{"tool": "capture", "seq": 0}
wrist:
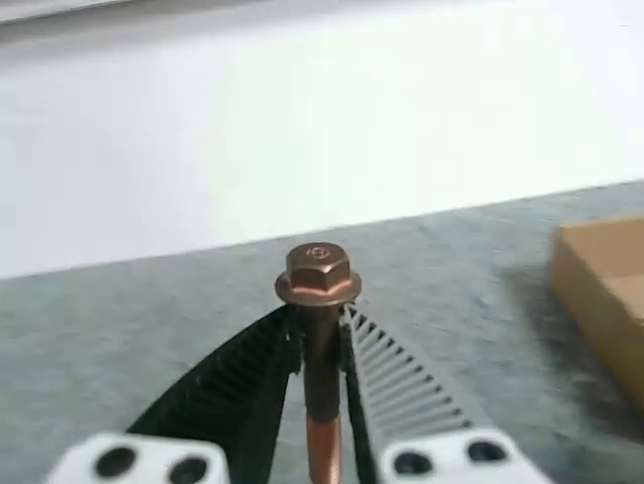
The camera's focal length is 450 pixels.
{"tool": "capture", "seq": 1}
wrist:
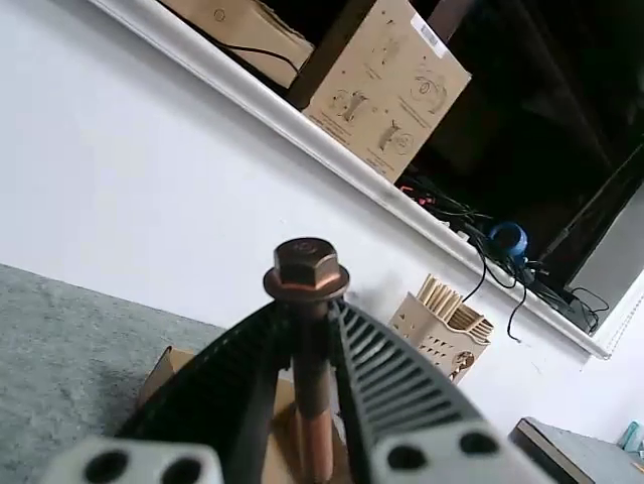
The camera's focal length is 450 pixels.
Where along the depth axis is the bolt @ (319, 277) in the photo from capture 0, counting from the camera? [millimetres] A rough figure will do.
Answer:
111 mm
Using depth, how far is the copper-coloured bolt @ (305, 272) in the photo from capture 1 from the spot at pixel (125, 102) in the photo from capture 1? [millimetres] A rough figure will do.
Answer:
377 mm
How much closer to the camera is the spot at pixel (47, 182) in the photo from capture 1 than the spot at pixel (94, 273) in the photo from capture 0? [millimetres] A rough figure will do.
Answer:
73 mm
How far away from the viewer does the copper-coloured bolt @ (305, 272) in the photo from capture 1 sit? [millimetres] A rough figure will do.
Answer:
115 mm
